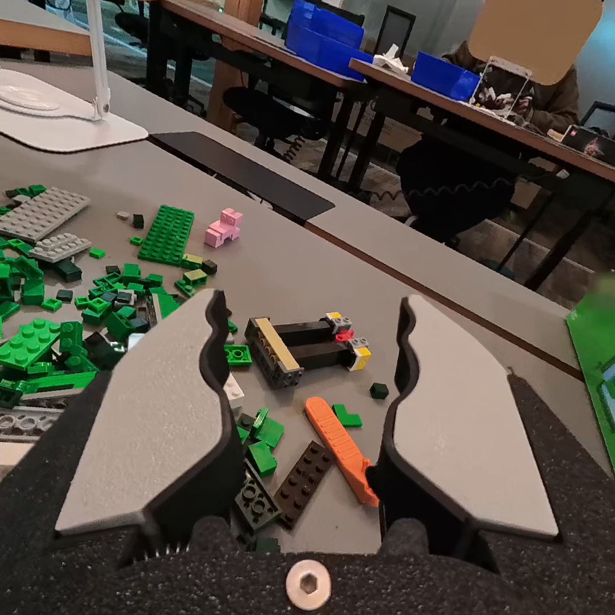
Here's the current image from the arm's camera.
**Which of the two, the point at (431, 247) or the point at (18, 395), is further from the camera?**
the point at (431, 247)

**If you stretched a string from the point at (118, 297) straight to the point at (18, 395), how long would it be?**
3.7 inches

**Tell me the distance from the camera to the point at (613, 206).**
122.2 inches

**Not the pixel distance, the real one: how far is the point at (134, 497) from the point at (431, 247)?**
20.6 inches

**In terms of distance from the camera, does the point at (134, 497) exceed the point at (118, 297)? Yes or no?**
no

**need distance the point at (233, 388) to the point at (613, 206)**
155.1 inches

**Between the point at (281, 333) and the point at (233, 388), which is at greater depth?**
the point at (281, 333)

